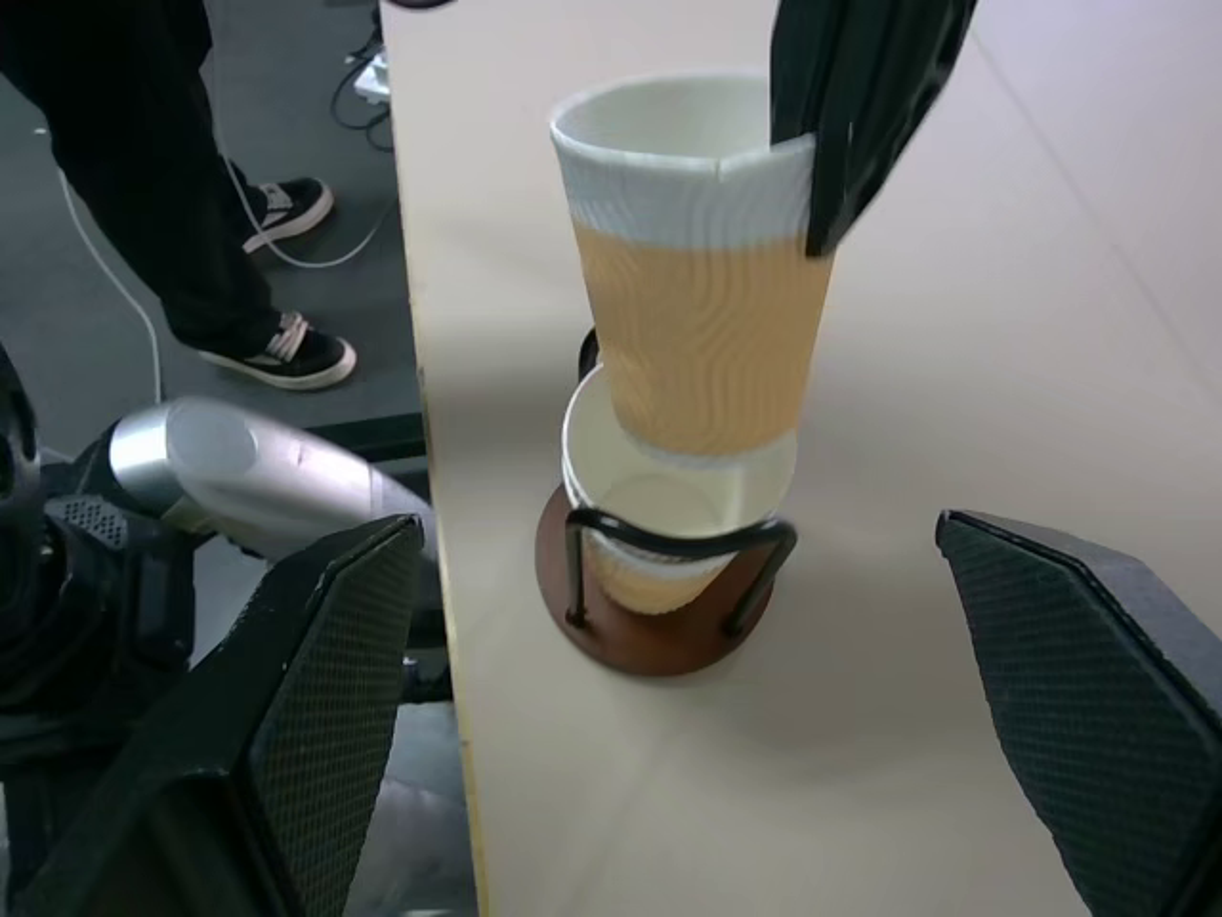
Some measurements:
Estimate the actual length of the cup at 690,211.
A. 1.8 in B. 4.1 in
B
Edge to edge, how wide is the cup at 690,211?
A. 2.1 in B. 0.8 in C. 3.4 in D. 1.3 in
A
